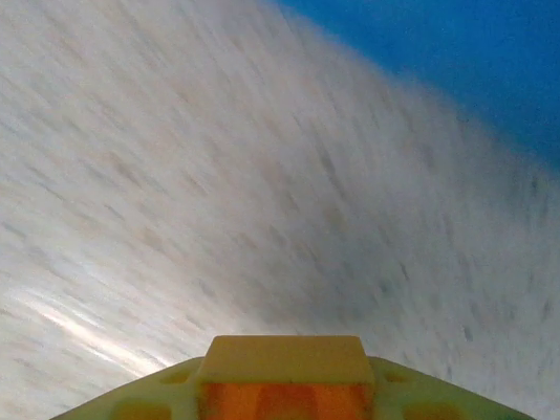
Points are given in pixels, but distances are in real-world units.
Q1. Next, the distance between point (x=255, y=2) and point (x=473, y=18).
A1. about 5.8 centimetres

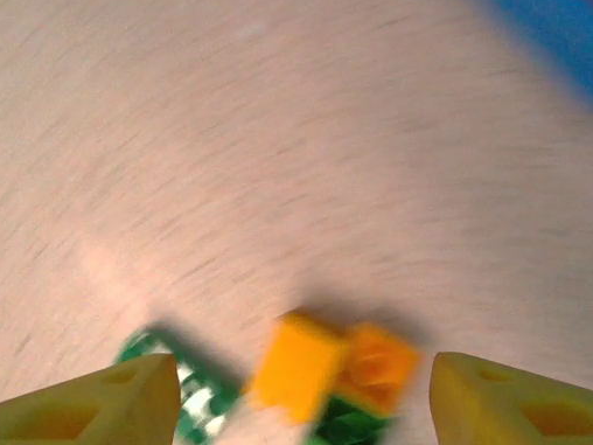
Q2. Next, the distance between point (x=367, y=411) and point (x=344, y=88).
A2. about 16.2 centimetres

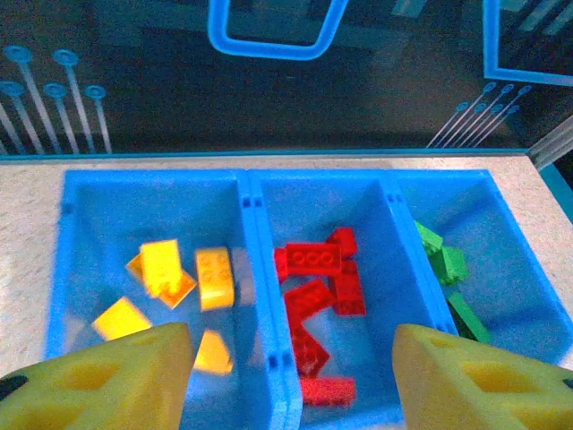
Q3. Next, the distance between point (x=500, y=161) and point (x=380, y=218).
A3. about 40.3 centimetres

